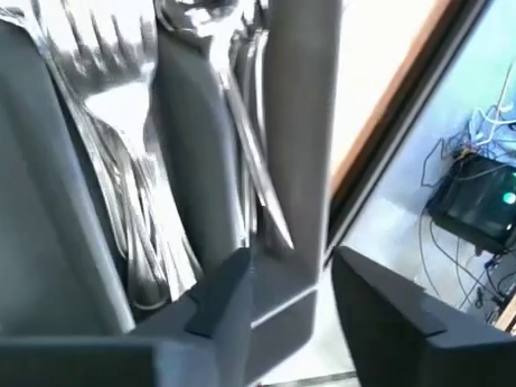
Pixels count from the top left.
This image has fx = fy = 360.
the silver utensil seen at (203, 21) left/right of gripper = Left.
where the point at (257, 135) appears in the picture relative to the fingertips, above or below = Above.
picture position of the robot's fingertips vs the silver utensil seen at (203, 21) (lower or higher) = Lower.
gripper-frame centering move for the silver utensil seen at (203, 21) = 3 centimeters to the left, 7 centimeters up.
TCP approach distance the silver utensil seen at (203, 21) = 6 centimeters.
